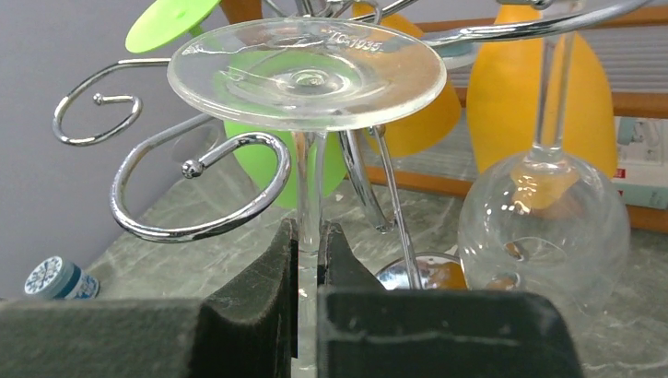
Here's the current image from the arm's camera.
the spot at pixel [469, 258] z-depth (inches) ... 7.4
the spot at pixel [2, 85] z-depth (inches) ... 20.5
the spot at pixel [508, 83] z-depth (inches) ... 8.3
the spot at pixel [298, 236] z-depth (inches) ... 4.9
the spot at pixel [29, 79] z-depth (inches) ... 21.2
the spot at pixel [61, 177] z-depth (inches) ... 23.7
